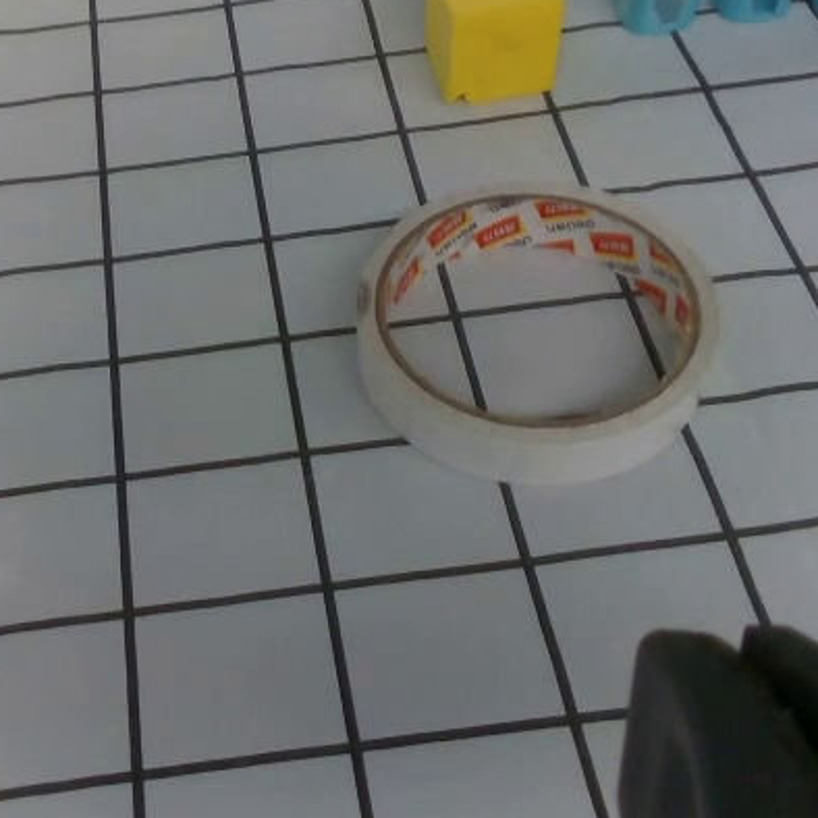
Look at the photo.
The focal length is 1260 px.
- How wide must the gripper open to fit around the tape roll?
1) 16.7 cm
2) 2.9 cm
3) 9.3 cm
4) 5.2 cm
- 3
